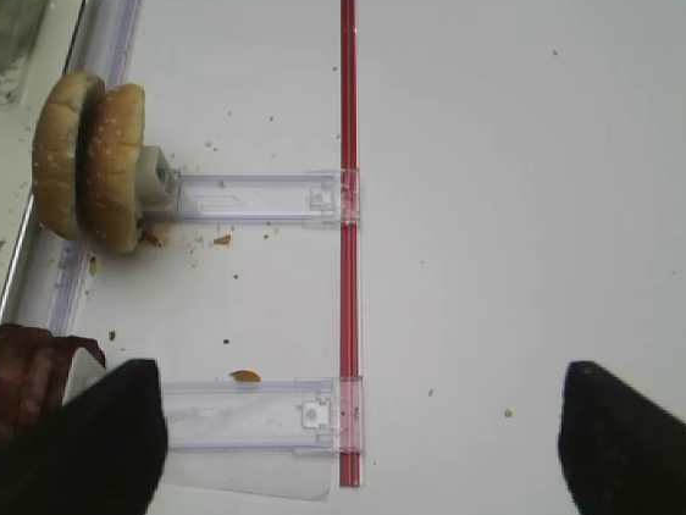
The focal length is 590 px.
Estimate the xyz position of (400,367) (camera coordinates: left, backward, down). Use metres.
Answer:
(-0.032, -0.333, 0.062)

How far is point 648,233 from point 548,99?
0.385 feet

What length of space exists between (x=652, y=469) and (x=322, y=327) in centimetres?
26.4

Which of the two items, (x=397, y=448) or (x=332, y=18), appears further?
(x=332, y=18)

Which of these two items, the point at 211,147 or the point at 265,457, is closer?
the point at 265,457

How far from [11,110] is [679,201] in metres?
0.45

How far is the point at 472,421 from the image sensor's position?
320 millimetres

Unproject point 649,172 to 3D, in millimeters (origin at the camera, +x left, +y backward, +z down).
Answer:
(-203, -389, -56)

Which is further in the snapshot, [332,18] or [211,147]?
[332,18]

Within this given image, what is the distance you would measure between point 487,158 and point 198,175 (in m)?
0.19

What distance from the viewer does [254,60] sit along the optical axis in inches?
17.03

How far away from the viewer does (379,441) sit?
0.32m

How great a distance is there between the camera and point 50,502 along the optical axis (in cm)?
8.3

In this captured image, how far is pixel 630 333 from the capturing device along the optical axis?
1.118ft

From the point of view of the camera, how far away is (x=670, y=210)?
14.83 inches

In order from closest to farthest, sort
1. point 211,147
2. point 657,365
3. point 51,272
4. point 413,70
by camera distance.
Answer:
point 657,365 < point 51,272 < point 211,147 < point 413,70

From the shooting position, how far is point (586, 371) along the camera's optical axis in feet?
0.36

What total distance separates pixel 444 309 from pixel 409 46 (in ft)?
0.68

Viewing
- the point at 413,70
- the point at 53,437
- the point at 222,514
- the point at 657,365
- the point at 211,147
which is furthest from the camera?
the point at 413,70

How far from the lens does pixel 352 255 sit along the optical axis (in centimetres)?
36.3

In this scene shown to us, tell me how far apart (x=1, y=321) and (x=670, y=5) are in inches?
20.22

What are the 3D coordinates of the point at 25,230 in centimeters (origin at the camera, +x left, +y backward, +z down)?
(18.3, -35.2, -1.6)

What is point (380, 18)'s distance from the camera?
0.45m
